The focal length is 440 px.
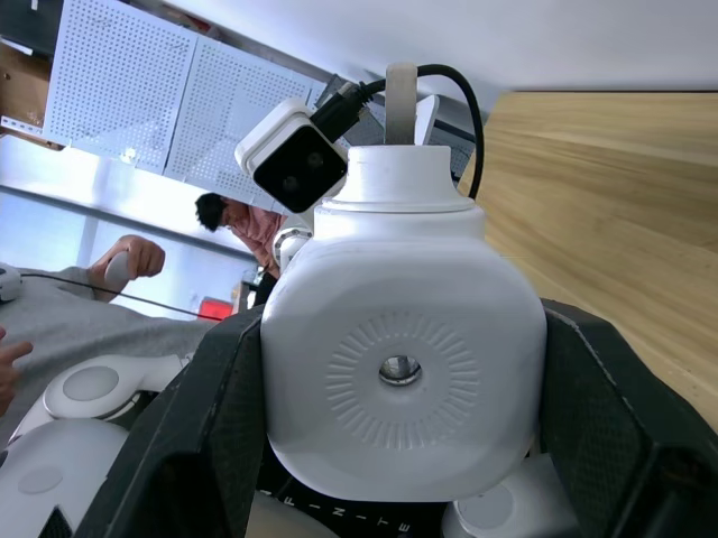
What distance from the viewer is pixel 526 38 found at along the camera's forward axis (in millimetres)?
417

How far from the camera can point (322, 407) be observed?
8.6 centimetres

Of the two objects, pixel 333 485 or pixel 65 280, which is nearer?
pixel 333 485

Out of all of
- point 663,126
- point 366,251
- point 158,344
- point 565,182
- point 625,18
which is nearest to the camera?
point 366,251

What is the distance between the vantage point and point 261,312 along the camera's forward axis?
9.1cm

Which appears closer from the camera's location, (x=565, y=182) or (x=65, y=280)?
(x=565, y=182)

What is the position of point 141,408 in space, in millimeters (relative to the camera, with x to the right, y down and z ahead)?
(-188, 119, 372)

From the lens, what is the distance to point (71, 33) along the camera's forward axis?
1.32 m

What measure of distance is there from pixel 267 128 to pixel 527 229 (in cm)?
38.6

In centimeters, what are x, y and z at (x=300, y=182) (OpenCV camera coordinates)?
(-3.2, -4.6, 23.1)

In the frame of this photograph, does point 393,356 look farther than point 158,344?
No

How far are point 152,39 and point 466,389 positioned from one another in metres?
1.62

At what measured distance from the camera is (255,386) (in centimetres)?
8.3

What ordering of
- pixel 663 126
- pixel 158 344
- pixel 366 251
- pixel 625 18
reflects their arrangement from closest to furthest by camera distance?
pixel 366 251, pixel 625 18, pixel 663 126, pixel 158 344

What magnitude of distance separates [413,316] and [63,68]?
5.650ft

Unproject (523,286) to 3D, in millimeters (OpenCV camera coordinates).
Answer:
(30, 3, 81)

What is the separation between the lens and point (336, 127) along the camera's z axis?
0.23 metres

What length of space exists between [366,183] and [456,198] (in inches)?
0.73

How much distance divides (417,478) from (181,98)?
5.240 feet

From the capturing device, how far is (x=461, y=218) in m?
0.08

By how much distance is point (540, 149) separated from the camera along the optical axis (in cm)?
53.2

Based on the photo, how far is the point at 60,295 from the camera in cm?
83.4

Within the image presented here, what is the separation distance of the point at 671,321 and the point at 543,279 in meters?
0.15
